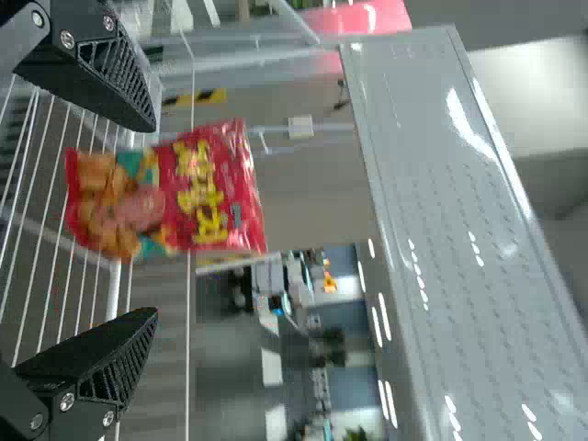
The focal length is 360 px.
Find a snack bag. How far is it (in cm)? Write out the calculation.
Location: (182, 195)
Edge pixels: (66, 220), (256, 185)
Size in pixels = √((256 − 66)² + (220 − 185)²) = 193 px
Actual size ≈ 21.8 cm
Depth = focal length × actual size ÷ size in pixels = 360 × 21.8 ÷ 193 = 40.7 cm
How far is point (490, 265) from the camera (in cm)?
42.6
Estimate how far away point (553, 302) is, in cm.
40.3
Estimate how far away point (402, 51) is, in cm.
57.2
